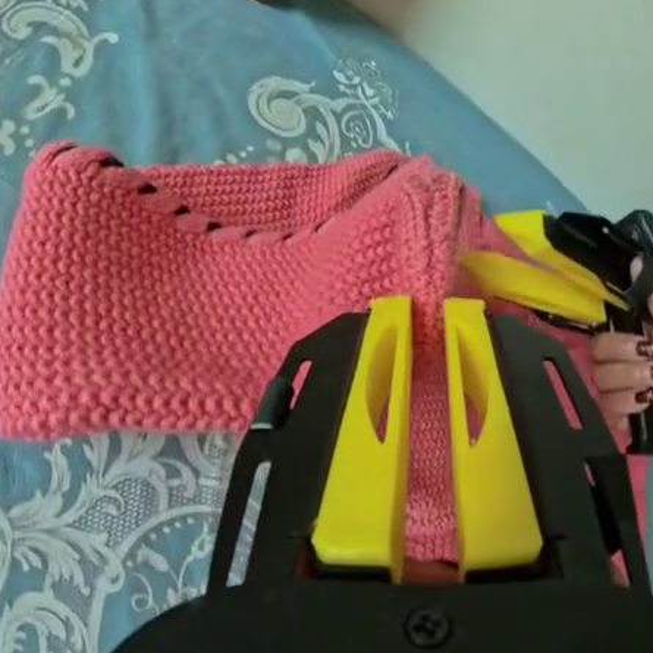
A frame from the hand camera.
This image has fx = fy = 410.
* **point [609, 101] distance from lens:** 606 millimeters
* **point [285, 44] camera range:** 464 millimeters
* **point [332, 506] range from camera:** 70 millimeters
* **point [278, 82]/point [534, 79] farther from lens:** point [534, 79]
